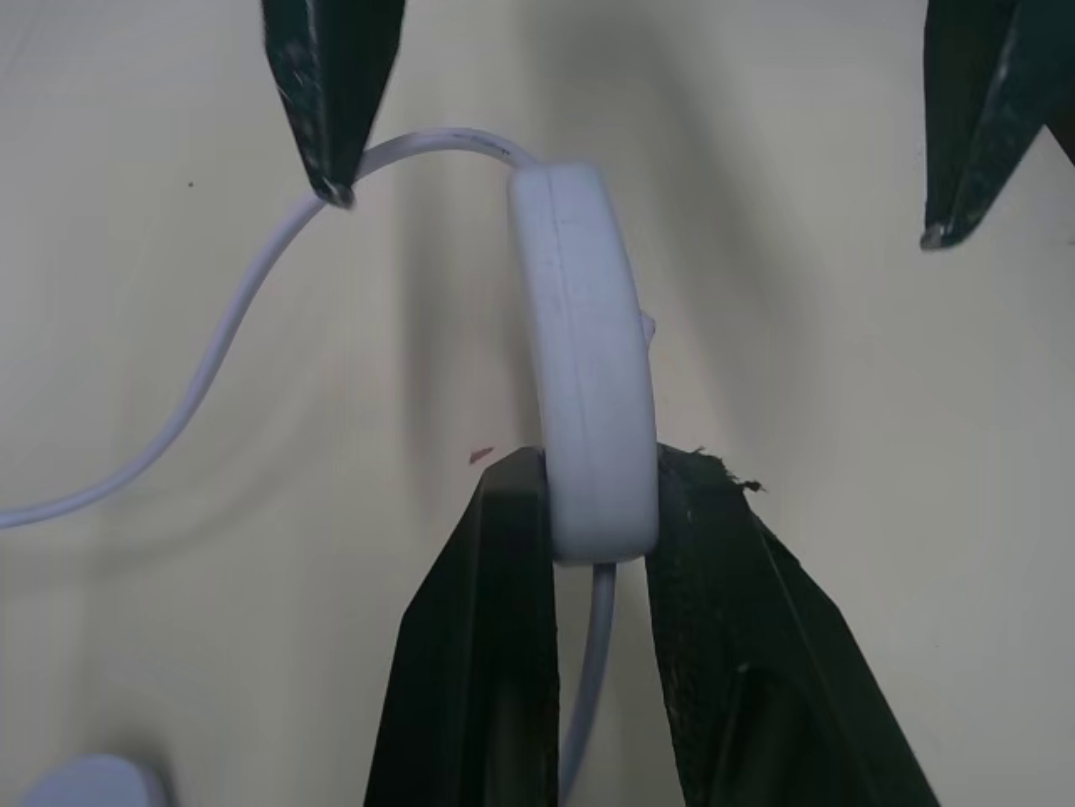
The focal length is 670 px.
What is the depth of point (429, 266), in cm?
19.9
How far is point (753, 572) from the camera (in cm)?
6.7
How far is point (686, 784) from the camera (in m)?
0.075
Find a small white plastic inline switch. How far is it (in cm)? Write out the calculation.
Location: (588, 340)
Edge pixels: (565, 165), (614, 561)
Span in pixels = √((614 - 565)² + (561 - 165)²) = 399 px
Physical span ≈ 5.2 cm
Depth = focal length · physical span / span in pixels = 670 · 5.2 / 399 = 8.7 cm
